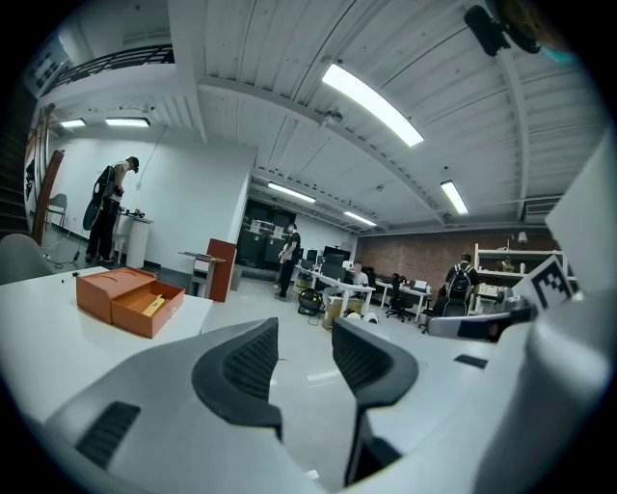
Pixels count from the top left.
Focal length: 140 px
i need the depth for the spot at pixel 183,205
2007 millimetres
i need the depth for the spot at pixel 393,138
1636 millimetres
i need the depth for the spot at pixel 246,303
2476 millimetres
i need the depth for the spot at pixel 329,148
2221 millimetres
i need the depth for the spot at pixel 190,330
307 millimetres
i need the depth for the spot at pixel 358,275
2582 millimetres
